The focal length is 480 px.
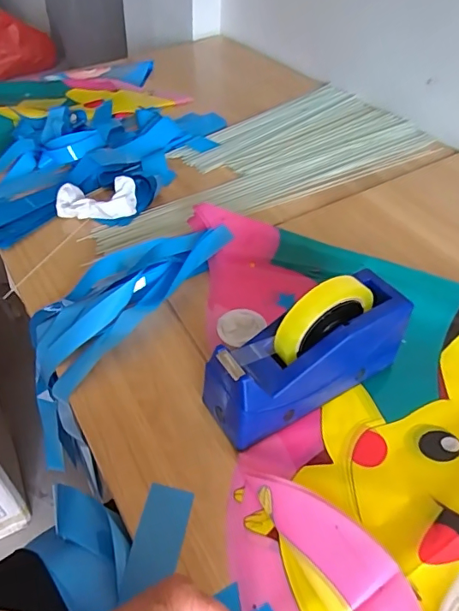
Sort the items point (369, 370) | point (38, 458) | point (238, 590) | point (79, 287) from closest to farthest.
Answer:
point (238, 590)
point (369, 370)
point (79, 287)
point (38, 458)

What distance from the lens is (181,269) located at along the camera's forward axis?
0.595 meters

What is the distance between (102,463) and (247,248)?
0.317 meters

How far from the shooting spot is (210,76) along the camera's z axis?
49.20 inches

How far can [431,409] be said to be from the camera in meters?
0.496

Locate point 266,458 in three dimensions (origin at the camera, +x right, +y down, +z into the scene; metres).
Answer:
(0.033, 0.142, 0.449)

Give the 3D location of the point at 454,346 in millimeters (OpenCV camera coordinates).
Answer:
(249, 45, 553)

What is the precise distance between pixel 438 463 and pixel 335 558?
142mm

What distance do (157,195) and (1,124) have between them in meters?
0.406

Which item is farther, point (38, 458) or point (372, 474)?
point (38, 458)

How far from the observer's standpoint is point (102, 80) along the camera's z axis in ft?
3.495

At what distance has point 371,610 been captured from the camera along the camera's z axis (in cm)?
35.4

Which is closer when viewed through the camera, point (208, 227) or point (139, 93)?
point (208, 227)

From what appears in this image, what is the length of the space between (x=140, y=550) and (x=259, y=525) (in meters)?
0.102

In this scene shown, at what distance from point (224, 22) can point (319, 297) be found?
139.0 centimetres

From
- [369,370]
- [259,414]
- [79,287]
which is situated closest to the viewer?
[259,414]

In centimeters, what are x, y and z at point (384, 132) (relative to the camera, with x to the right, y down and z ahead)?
(28.9, -32.8, 92.1)

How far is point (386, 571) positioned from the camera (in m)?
0.368

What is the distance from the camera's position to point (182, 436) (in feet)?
1.561

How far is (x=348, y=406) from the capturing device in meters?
0.493

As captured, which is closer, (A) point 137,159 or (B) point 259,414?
(B) point 259,414

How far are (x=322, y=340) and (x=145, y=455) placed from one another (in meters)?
0.202

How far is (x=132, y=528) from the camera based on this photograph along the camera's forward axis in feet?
1.338
